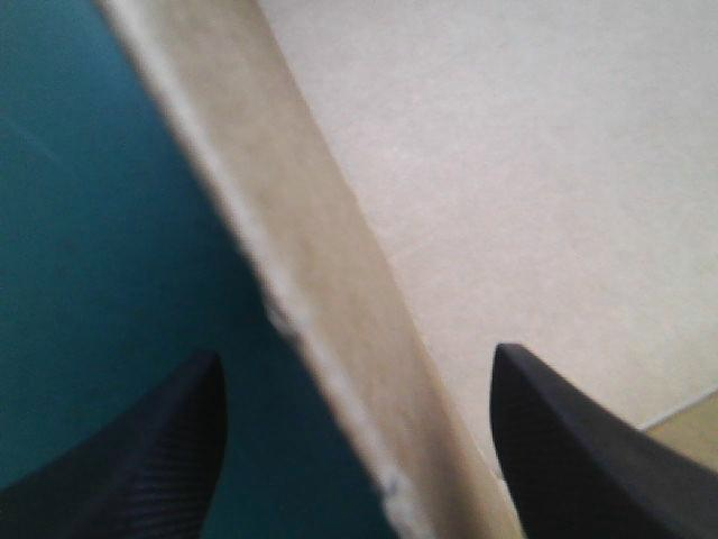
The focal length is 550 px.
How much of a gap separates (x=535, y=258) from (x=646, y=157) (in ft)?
0.14

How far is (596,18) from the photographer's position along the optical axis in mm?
159

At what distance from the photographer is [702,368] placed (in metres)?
0.19

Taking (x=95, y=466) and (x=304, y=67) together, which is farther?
(x=304, y=67)

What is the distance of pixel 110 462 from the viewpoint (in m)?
0.08

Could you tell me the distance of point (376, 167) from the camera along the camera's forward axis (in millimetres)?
160

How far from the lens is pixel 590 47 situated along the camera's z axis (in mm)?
160

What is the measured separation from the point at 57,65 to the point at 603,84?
15.0cm

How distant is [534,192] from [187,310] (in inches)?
4.29

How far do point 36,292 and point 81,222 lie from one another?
24 mm

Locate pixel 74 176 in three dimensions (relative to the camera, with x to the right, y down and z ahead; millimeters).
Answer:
(-76, -18, 153)

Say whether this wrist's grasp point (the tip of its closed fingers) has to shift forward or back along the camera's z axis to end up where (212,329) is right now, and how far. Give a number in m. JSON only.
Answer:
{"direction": "forward", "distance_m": 0.047}

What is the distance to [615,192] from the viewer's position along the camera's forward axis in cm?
16.9

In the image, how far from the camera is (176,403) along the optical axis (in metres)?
0.09

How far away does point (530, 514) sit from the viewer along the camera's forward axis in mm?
99

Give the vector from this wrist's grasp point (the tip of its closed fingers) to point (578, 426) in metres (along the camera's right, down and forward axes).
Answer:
(0.032, -0.004, -0.036)

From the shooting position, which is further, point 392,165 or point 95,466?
point 392,165

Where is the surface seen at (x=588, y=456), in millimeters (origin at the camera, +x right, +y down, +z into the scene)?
(32, 29, 76)

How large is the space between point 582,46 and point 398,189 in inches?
2.60

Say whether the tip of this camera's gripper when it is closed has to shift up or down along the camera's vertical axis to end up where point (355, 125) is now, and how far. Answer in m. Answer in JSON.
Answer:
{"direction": "up", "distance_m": 0.065}

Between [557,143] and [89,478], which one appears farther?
[557,143]

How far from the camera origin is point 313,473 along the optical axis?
18.1cm

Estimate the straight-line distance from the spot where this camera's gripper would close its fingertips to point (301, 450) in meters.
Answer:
0.07

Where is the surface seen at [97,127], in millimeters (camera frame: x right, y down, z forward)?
(-69, -31, 151)

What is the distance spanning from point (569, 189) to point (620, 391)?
7.2 centimetres
